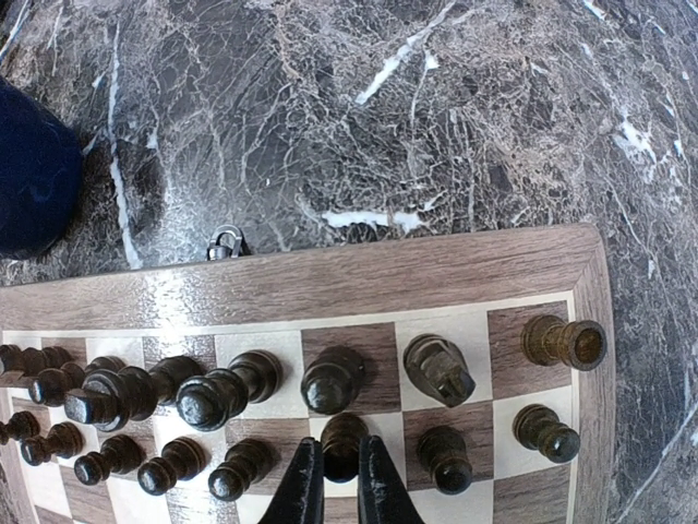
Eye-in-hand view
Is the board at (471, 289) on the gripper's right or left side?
right
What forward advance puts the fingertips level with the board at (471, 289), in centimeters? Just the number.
4.0
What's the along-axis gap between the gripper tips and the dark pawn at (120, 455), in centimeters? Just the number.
0.6
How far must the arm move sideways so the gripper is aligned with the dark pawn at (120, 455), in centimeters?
8.2 to the left
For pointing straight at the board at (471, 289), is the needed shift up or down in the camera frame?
up
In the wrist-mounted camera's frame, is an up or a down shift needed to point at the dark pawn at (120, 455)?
down
